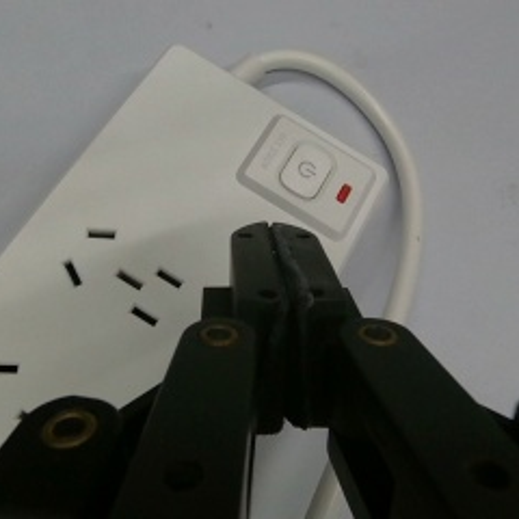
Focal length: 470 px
Wedging a spacer between the power strip and the switch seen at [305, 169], should it be placed just left or right of the switch in the image? left
If the image were flipped left-to-right, on which side of the power strip would the switch be, left or right? left
